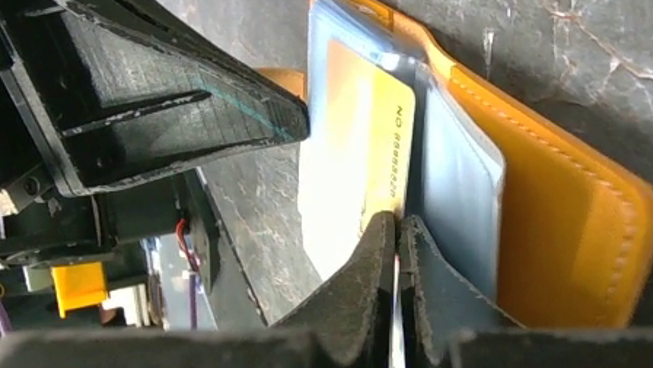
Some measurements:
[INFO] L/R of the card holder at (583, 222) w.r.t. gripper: right
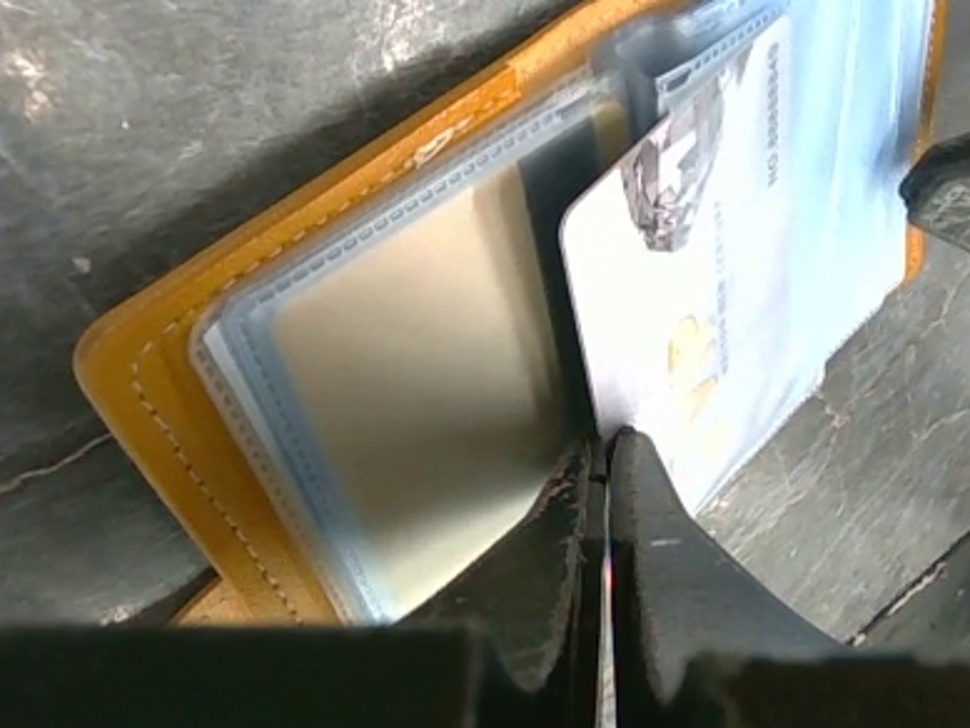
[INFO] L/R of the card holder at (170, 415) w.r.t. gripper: left
